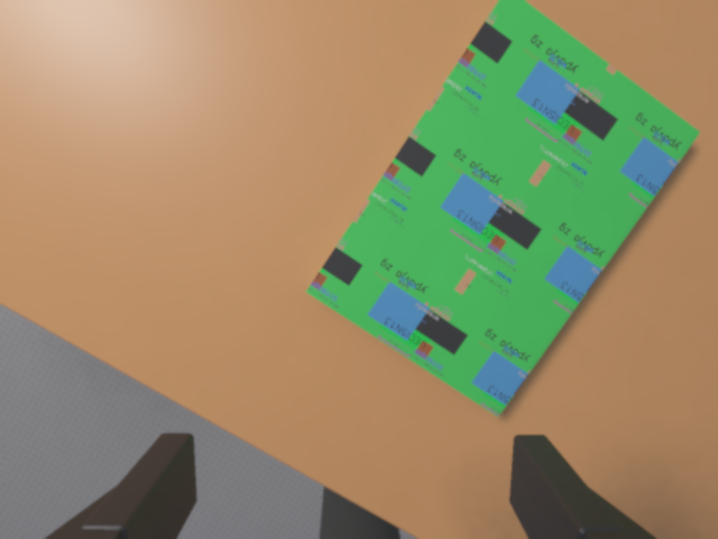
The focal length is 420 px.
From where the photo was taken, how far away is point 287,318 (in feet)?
0.931

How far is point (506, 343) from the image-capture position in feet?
0.901

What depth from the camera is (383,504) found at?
298 millimetres

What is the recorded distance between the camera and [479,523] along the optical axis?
30.2cm

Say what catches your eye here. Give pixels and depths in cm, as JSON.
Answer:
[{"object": "book", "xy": [503, 206], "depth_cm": 26.6}]

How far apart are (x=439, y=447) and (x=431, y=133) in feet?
0.693

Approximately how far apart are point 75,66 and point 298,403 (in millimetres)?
258

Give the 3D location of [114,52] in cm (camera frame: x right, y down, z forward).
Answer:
(-15.3, -13.6, 26.5)

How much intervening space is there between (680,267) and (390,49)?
243 mm

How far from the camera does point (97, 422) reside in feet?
3.352

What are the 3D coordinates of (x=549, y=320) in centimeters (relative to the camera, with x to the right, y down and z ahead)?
(12.3, 3.3, 27.4)

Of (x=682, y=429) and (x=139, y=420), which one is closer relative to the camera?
(x=682, y=429)

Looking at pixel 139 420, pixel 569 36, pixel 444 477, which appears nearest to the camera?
pixel 569 36

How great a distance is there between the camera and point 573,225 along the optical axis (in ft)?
0.882

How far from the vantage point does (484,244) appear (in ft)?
0.880

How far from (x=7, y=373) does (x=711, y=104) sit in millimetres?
1337

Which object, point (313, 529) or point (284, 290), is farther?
point (313, 529)

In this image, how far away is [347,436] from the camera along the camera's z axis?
0.960 feet
